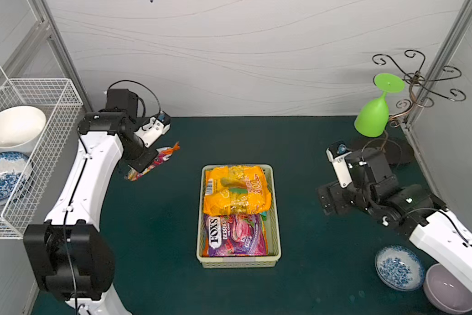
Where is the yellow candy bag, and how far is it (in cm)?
(244, 190), 91.5 cm
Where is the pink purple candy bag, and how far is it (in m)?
(225, 234), 0.868 m
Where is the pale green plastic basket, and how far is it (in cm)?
(268, 260), 85.4 cm
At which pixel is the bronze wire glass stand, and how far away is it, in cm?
(423, 92), 116.8 cm
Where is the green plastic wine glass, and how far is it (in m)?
(371, 120), 0.936 m
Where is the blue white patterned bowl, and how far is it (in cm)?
(398, 267), 87.9 cm
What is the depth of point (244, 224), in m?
0.887
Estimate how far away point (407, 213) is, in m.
0.518
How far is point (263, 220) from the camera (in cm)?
94.4
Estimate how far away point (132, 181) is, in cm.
86.4
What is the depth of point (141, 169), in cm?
76.4
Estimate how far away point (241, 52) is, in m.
1.092
